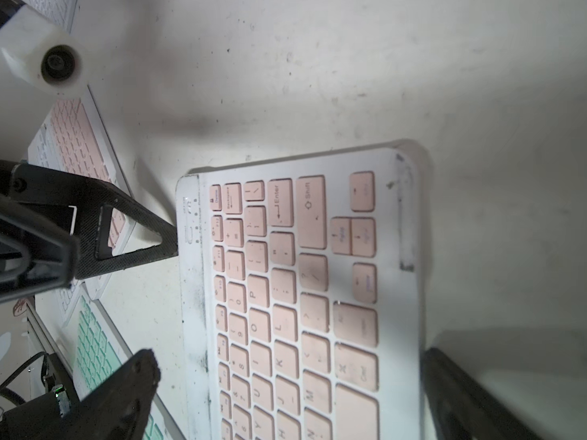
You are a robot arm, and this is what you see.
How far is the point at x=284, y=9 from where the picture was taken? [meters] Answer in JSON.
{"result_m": 0.12}
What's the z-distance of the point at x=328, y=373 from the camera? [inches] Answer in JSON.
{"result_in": 5}
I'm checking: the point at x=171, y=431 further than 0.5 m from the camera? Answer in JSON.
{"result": false}
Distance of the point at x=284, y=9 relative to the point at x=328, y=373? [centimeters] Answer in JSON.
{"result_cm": 16}
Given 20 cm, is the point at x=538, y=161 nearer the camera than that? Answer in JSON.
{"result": true}
